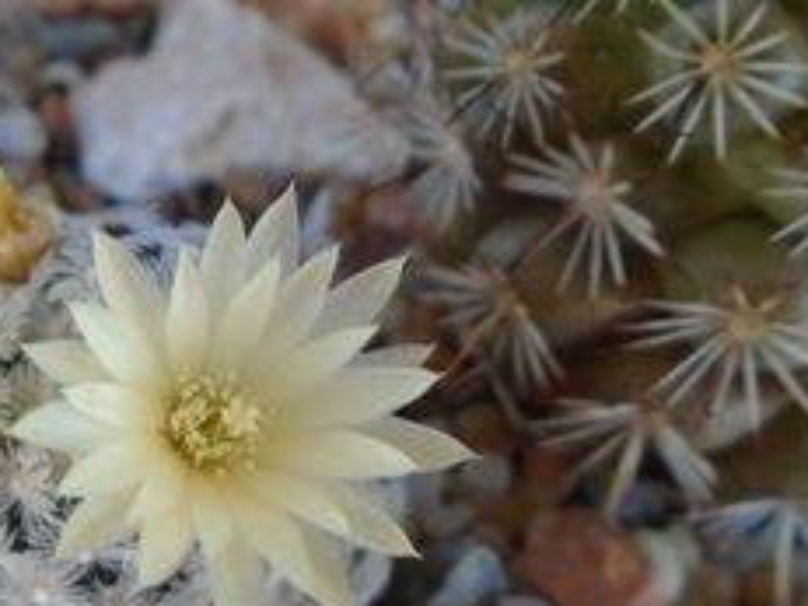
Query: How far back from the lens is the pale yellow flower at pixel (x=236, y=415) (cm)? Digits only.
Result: 11.4
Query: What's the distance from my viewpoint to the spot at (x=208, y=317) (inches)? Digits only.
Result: 4.5
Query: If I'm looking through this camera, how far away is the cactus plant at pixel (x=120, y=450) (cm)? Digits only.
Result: 11.1
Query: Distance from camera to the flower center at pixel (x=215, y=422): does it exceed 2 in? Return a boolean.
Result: True
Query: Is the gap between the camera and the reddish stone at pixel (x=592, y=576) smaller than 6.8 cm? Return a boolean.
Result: False
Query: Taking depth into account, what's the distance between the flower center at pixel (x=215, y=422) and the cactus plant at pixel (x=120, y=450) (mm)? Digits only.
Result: 6
